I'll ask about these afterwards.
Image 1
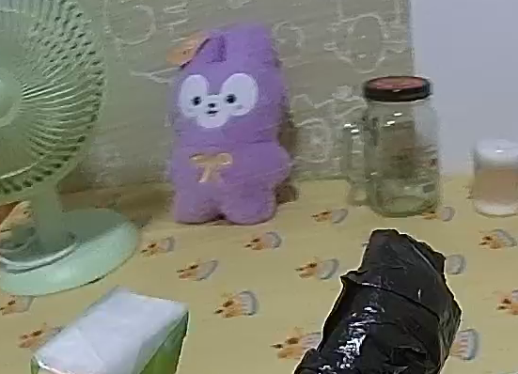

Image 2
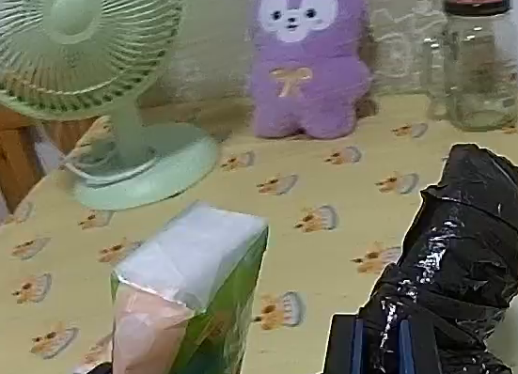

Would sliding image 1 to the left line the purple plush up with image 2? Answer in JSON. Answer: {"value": "no"}
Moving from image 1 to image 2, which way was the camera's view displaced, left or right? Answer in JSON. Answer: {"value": "left"}
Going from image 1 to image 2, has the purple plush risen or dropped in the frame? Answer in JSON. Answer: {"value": "risen"}
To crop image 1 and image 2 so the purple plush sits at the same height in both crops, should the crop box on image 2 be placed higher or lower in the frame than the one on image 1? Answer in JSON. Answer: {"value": "higher"}
